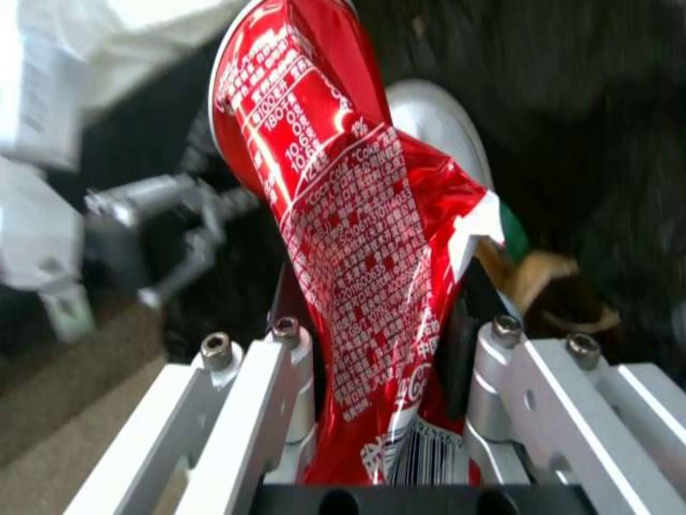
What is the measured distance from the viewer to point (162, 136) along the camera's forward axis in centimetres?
43.8

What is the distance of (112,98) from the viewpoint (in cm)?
37.2

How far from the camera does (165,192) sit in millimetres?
209

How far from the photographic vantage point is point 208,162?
0.218 meters

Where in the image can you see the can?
[356,251]

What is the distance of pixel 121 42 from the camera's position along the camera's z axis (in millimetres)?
323

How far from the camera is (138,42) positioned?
1.076 ft

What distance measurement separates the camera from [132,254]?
0.200 metres
